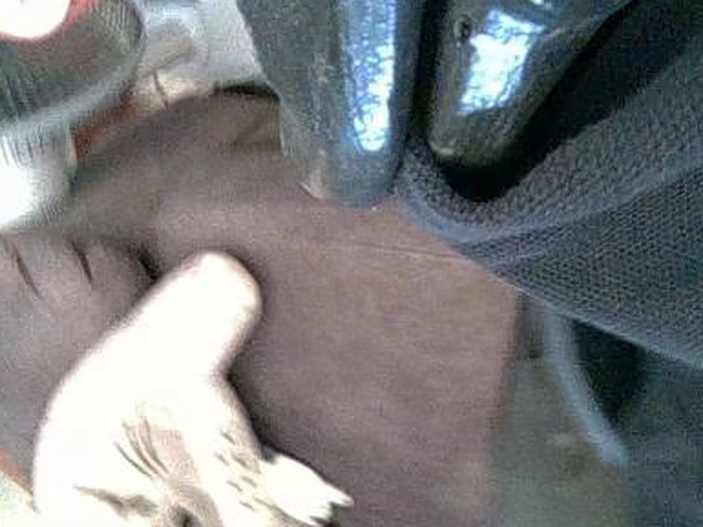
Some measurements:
what depth is the surface at x=48, y=86 at
about 669 mm
The surface at x=435, y=296 and the surface at x=236, y=420: distance?
about 273 mm
Say whether the surface at x=435, y=296 is located less than 300 mm from the camera that shot this.
no
distance from camera to the surface at x=294, y=480?
about 808 mm
From this vantage point, how far off is the surface at x=236, y=420?
about 758 mm
Estimate the distance from the camera to the surface at x=114, y=436.
about 677 mm
distance the surface at x=294, y=480 and the surface at x=30, y=245
about 367 mm
What is the distance between the surface at x=444, y=453 and the surface at x=48, y=86, measured point to point?
about 498 mm
